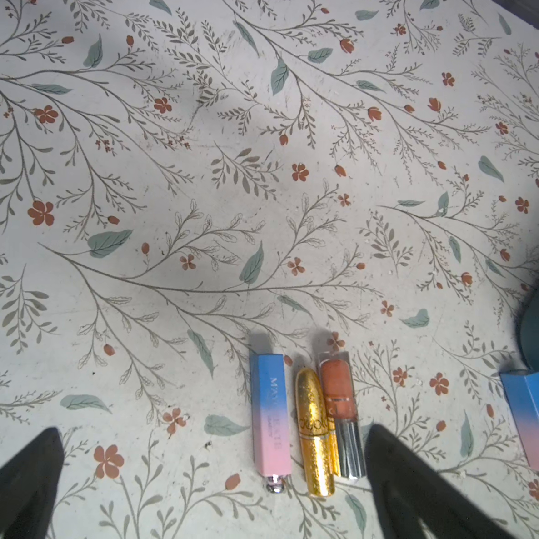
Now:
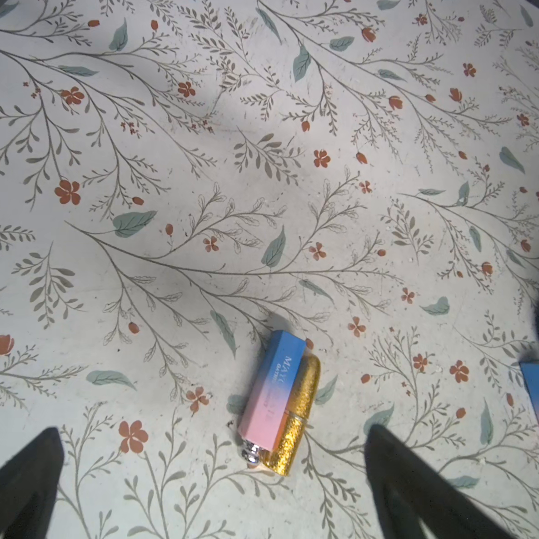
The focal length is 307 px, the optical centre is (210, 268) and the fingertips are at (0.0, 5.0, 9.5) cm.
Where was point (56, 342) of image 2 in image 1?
[29, 367]
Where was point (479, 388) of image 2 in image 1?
[459, 400]
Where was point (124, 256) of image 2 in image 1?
[99, 276]
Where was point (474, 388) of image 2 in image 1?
[454, 401]
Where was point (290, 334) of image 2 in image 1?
[270, 352]
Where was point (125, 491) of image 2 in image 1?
[100, 517]
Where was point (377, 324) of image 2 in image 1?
[356, 338]
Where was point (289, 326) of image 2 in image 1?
[268, 343]
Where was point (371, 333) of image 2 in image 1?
[350, 347]
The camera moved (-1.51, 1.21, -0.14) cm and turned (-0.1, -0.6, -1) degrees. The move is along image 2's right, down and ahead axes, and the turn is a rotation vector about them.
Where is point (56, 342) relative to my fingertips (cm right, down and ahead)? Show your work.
Match in image 1: (29, 367)
Lens distortion: small
Corrected for the turn = (29, 367) rotated by (0.1, 0.6, 1) degrees = (32, 363)
Parallax in x = 32 − 56 = -24 px
Pixels from centre = 32 − 210 = -178 px
Depth = (focal length × move right − pixels from centre × move ahead) ÷ parallax = (307 × (-1.51) − (-178) × (-0.14)) ÷ (-24) = (-463.57 − 24.92) ÷ (-24) = -488.49 ÷ (-24) = 20.4 cm
Right of the camera ≈ -10.3 cm
Down from the camera ≈ 4.6 cm
From the fingertips = (right, down, depth) − fingertips = (-10.3, 4.6, 20.4) − (0.0, 5.0, 9.5) = (-10.3, -0.4, 10.9) cm
Between the fingers? no
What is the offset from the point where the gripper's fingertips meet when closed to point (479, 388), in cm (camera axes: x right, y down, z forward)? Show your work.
Match in image 1: (459, 400)
Lens distortion: small
Corrected for the turn = (459, 400) rotated by (0.1, 0.6, 1) degrees = (462, 405)
Parallax in x = 462 − 479 = -17 px
Pixels from centre = 462 − 210 = 252 px
Depth = (focal length × move right − pixels from centre × move ahead) ÷ parallax = (307 × (-1.51) − 252 × (-0.14)) ÷ (-17) = (-463.57 − (-35.28)) ÷ (-17) = -428.29 ÷ (-17) = 25.2 cm
Right of the camera ≈ 22.1 cm
Down from the camera ≈ 9.3 cm
From the fingertips = (right, down, depth) − fingertips = (22.1, 9.3, 25.2) − (0.0, 5.0, 9.5) = (22.1, 4.3, 15.7) cm
Between the fingers? no
